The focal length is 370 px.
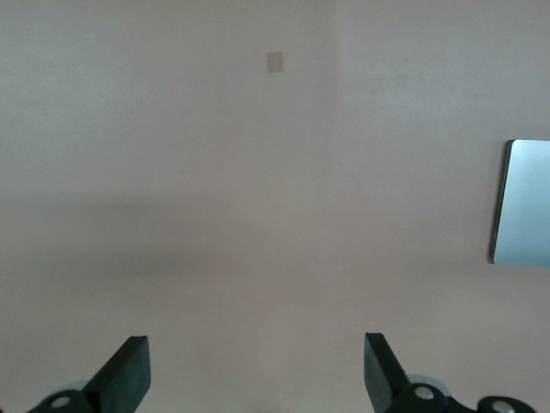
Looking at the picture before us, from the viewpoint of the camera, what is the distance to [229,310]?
63.0cm

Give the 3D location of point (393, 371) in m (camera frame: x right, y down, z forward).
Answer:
(0.038, 0.053, 0.116)

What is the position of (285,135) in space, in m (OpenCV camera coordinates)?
(0.017, -0.112, 0.575)

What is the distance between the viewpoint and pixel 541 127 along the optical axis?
0.573m

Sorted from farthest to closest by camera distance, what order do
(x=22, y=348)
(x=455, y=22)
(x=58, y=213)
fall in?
1. (x=22, y=348)
2. (x=58, y=213)
3. (x=455, y=22)

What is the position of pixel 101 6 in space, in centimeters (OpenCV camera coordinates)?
(-25.7, -29.8, 53.9)

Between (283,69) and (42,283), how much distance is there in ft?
1.758

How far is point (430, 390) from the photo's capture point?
0.332 ft

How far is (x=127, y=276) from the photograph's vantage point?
2.028 feet

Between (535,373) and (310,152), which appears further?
(535,373)

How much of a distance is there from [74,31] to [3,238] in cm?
35.5

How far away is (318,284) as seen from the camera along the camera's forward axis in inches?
24.48

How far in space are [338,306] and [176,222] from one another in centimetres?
30.9

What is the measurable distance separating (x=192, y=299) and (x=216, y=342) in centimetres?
8.8

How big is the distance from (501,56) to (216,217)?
20.30 inches

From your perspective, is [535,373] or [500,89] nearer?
[500,89]

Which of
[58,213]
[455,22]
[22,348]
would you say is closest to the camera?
[455,22]

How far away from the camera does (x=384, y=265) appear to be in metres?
0.616

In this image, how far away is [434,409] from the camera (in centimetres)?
9.6

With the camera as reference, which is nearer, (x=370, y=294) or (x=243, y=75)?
(x=243, y=75)

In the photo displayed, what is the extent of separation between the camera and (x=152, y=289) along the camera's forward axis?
24.51 inches

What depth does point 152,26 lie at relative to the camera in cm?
54.4

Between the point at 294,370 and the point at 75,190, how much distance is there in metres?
0.484
